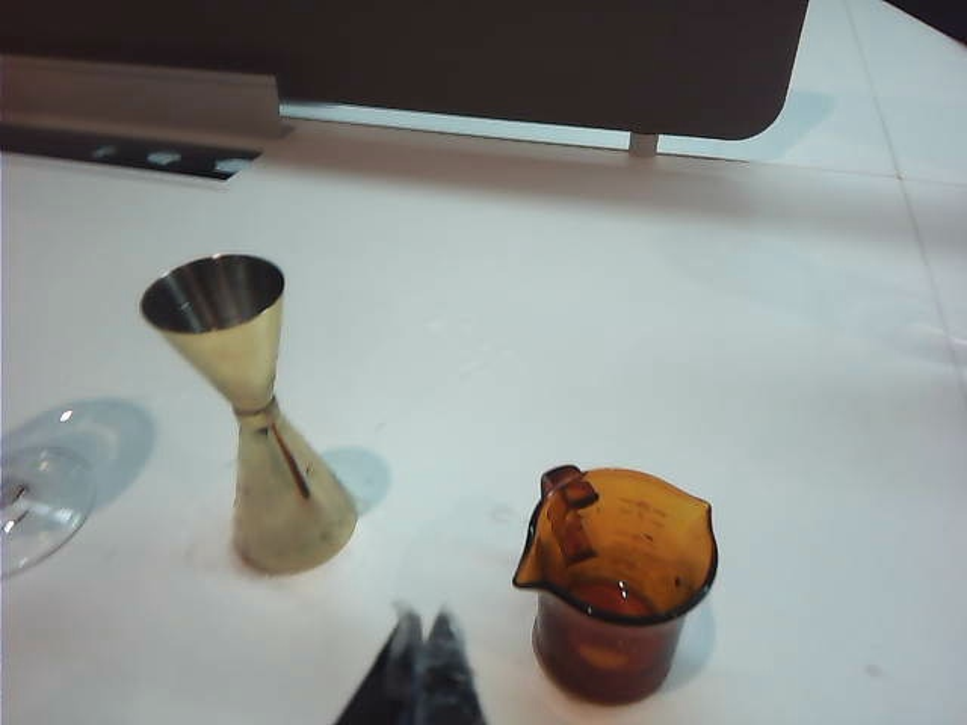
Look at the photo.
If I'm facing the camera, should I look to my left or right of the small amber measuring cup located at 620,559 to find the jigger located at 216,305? Right.
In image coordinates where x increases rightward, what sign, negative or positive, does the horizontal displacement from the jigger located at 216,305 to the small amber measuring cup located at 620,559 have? Positive.
